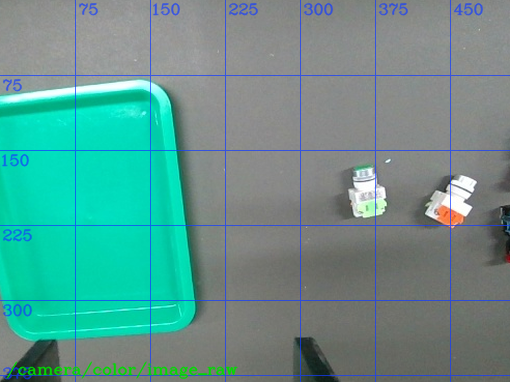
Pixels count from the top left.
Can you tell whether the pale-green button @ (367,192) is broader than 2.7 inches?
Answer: nope
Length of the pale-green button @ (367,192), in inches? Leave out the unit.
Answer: 2.5
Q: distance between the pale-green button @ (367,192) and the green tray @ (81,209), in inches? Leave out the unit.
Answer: 14.5
